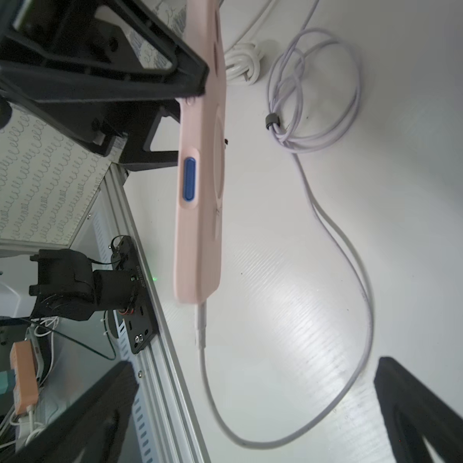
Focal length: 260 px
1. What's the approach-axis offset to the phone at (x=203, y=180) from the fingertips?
Approx. 5.8 centimetres.
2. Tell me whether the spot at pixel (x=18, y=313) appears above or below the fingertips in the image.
Above.
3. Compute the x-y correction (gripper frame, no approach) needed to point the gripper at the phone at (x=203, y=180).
Left 2.5 centimetres, up 5.2 centimetres.
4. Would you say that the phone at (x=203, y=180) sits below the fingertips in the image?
No.
